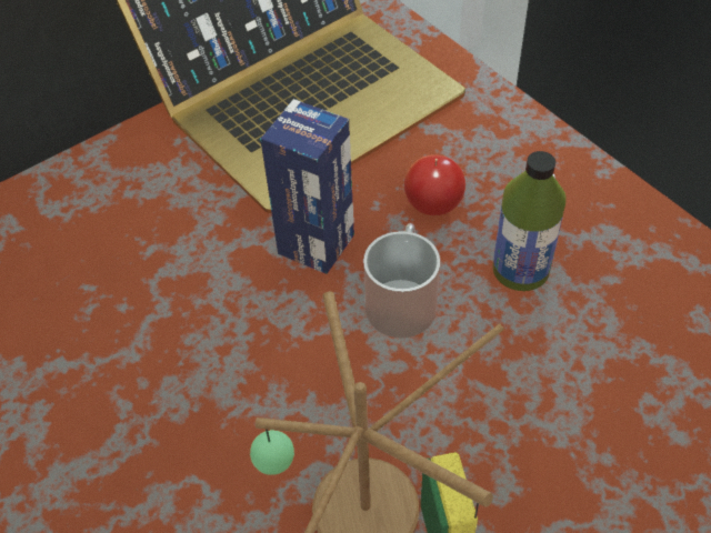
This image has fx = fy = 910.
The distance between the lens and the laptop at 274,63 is 52.1 in.
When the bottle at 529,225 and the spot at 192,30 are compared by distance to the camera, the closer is the bottle at 529,225.
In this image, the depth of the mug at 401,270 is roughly 42.1 in.
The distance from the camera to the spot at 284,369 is 40.1 in.
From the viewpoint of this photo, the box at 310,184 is 38.6 in away.
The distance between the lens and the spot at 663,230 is 44.3 in.
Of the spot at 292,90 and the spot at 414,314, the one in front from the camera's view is the spot at 414,314.
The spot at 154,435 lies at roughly 38.2 in from the camera.
